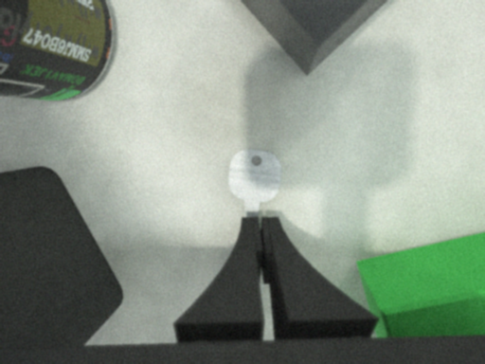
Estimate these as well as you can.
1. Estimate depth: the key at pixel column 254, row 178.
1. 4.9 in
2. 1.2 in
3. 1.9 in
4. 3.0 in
1
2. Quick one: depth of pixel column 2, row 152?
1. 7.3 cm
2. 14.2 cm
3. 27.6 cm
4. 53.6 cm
2
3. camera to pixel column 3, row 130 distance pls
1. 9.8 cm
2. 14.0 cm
2
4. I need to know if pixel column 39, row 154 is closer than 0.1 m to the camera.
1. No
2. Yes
1
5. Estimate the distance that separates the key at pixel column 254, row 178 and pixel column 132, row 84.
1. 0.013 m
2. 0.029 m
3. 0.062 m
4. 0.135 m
3
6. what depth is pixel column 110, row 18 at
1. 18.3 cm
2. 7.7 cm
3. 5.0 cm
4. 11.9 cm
4
